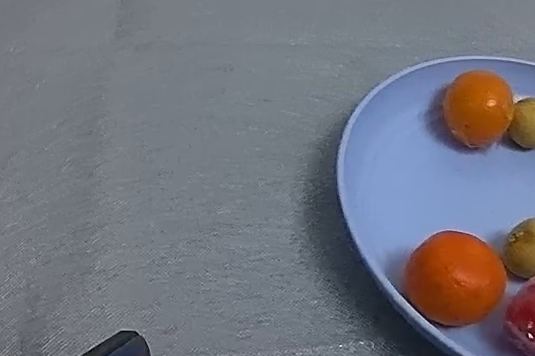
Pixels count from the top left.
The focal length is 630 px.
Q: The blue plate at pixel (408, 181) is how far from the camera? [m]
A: 0.292 m
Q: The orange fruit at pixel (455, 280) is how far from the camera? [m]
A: 0.230 m
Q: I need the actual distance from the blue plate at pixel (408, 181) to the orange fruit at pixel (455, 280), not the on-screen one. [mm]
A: 74 mm
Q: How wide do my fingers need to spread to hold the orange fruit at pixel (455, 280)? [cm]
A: 3.8 cm
